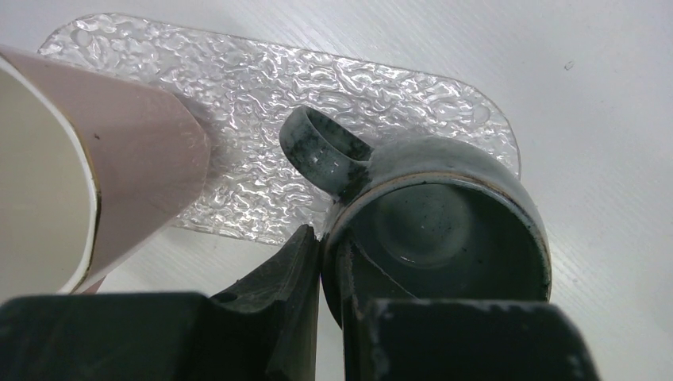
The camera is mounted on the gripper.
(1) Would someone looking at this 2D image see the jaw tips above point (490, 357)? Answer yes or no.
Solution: Yes.
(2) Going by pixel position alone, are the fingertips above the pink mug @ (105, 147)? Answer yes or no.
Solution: No.
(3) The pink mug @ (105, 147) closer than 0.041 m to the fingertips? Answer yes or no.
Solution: No.
